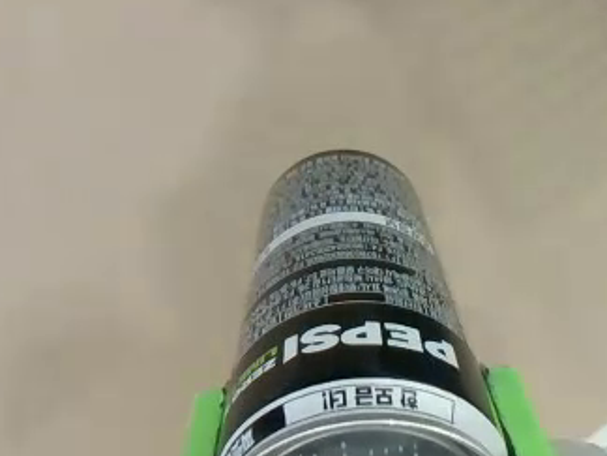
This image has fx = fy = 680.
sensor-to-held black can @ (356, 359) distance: 117 millimeters
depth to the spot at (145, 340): 365 millimeters
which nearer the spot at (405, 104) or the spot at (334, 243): the spot at (334, 243)
